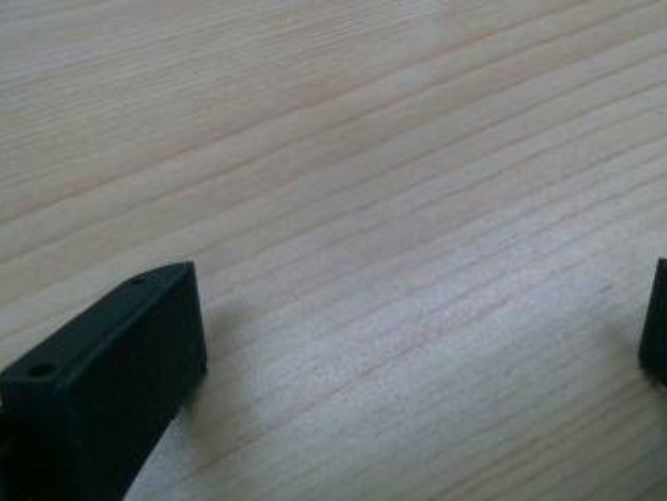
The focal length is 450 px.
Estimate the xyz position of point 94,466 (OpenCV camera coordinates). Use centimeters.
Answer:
(-3.1, 2.9, 6.2)

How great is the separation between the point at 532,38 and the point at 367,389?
125 millimetres

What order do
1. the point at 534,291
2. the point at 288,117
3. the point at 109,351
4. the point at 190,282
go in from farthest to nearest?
the point at 288,117 → the point at 534,291 → the point at 190,282 → the point at 109,351

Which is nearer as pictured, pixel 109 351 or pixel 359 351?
pixel 109 351

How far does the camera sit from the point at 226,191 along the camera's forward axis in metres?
0.12

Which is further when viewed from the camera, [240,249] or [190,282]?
[240,249]

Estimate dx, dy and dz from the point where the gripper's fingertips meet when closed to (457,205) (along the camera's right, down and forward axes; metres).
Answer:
(0.013, -0.019, 0.008)

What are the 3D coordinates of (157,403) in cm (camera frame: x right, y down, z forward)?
(-2.9, 2.5, 7.6)

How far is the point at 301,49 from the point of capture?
0.479 ft

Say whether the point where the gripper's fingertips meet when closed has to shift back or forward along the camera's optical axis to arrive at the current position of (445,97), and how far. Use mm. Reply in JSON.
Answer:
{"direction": "forward", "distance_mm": 24}

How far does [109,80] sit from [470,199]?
0.12 meters

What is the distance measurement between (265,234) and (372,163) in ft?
0.12

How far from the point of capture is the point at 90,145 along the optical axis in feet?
0.44

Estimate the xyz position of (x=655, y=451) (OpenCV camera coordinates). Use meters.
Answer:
(0.069, 0.043, 0.091)

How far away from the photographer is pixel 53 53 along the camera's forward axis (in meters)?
0.15

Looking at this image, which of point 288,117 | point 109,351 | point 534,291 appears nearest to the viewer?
point 109,351

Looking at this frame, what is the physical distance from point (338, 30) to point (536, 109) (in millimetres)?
69

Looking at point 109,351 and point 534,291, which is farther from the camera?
point 534,291

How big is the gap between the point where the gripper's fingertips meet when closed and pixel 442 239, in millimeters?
13

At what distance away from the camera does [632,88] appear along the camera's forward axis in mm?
133

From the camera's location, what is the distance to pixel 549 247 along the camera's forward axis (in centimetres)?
11.3

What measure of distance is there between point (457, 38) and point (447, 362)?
0.11m

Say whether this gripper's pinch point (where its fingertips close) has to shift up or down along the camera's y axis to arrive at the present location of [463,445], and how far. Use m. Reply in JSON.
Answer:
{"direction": "down", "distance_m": 0.035}

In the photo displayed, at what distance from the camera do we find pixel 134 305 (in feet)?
0.24

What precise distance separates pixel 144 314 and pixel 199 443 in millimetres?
41

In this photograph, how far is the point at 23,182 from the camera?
0.13m

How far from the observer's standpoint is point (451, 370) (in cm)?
10.1
